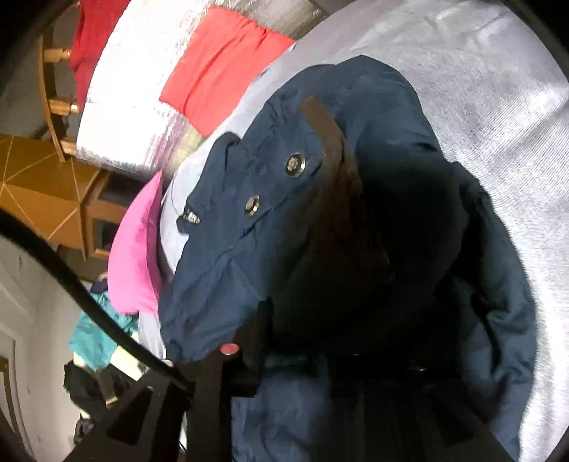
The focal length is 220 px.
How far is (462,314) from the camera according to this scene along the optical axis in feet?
0.220

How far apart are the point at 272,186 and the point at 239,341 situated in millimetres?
90

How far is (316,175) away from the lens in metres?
0.103

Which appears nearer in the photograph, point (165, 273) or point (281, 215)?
point (281, 215)

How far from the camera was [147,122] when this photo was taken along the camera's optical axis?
61.6cm

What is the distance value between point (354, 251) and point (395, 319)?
1.39 inches

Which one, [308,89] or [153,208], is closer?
[308,89]

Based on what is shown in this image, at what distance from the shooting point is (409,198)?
0.254 feet

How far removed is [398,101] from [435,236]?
0.072 metres

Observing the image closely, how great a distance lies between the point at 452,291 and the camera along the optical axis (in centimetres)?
7.3

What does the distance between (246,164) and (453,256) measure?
20.9 centimetres

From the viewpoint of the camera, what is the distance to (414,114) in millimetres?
80

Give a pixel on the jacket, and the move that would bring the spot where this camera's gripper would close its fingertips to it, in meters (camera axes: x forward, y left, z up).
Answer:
(231, 248), offset (0.024, 0.041, 0.037)

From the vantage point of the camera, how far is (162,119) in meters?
0.638

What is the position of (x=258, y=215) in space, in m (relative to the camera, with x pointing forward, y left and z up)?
(0.135, 0.019, 0.022)

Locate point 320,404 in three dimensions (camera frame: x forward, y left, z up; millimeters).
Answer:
(102, -19, -89)

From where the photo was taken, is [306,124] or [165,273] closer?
[306,124]

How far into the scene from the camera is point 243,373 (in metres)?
0.067
